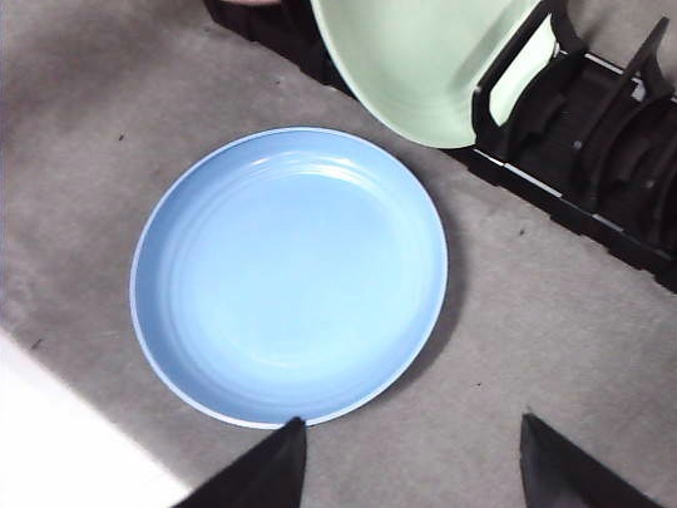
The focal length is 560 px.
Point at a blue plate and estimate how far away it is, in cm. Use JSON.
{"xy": [290, 276], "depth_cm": 37.4}
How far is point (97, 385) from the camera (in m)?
0.37
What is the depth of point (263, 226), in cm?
38.6
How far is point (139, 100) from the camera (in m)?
0.43
